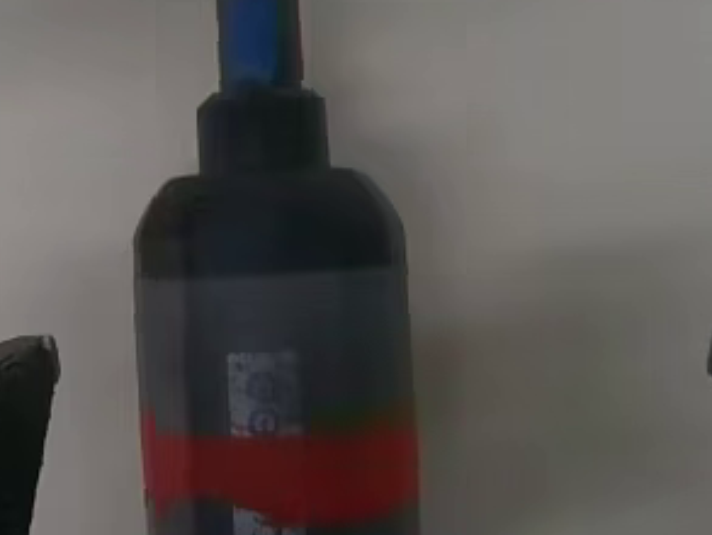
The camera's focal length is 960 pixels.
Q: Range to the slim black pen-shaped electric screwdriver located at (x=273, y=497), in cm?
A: ~11.5 centimeters
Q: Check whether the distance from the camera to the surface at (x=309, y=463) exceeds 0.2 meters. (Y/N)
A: N
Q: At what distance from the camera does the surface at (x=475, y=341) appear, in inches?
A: ~5.3 inches
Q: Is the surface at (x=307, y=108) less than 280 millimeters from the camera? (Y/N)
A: Y
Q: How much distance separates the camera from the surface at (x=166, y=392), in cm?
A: ~11.9 centimeters
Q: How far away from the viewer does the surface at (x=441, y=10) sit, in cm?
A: ~13.6 centimeters
